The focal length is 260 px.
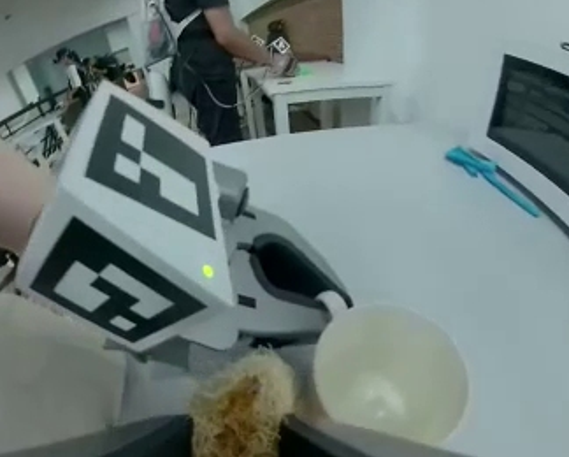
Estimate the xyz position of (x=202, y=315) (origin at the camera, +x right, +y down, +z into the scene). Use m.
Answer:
(-0.030, 0.032, 0.090)

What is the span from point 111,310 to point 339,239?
11.34 inches

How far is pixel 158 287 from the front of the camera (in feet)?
0.27

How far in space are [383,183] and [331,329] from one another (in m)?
0.36

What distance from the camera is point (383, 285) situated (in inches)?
10.94

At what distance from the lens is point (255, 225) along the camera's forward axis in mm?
177

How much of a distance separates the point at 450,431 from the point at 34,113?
201.74 inches

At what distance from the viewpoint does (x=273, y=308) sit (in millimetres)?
143

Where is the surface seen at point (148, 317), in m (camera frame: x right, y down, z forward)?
(-0.052, 0.033, 0.089)

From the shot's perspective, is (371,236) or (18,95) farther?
(18,95)

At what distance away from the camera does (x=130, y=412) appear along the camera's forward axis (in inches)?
6.70

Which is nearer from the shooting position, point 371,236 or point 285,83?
point 371,236

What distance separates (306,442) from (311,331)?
0.08 metres

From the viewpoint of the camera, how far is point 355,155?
1.737 ft

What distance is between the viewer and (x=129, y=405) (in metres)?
0.17

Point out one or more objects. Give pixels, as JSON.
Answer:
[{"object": "cup", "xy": [390, 375]}]

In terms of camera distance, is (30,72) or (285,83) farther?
(30,72)

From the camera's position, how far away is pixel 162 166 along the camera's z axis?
0.10 m
